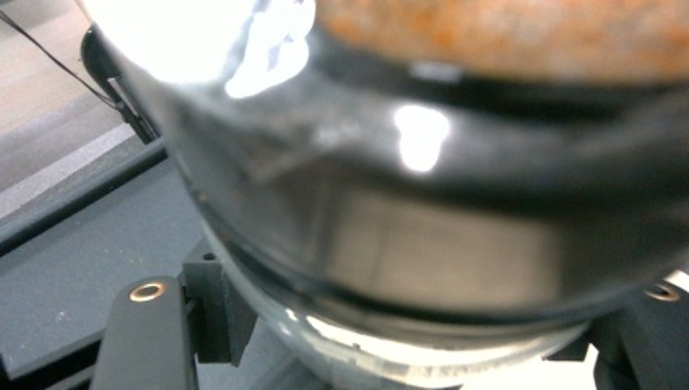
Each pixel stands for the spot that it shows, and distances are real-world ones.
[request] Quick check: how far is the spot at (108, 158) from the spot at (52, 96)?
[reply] 0.41 m.
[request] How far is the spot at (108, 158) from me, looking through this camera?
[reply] 1.42 m.
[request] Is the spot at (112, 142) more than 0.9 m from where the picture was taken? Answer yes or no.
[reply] Yes.
